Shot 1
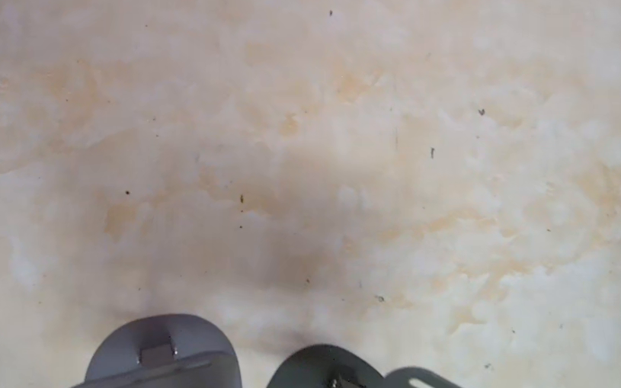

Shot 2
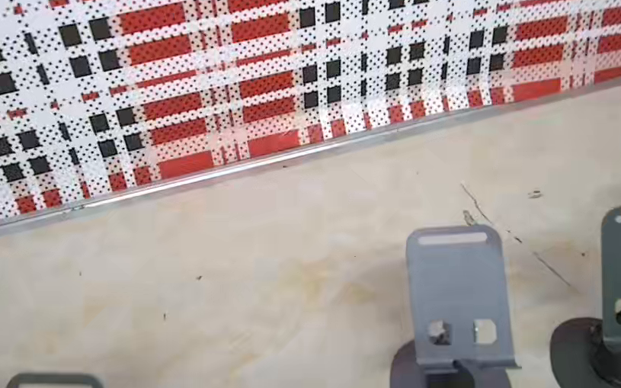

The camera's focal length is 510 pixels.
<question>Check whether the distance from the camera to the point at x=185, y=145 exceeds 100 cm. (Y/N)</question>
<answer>N.</answer>
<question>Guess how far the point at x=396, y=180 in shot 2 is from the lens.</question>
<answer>Around 57.5 cm.</answer>
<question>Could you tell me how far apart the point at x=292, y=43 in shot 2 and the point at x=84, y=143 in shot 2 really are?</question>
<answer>Around 26.7 cm.</answer>
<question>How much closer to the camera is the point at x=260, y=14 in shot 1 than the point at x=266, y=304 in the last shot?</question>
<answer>12.4 cm.</answer>
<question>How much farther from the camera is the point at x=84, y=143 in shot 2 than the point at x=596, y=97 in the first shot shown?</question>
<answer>19.3 cm.</answer>
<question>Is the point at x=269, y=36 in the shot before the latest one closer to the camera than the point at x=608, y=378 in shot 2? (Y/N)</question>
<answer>Y.</answer>
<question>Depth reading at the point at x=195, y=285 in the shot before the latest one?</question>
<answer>Around 28.8 cm.</answer>
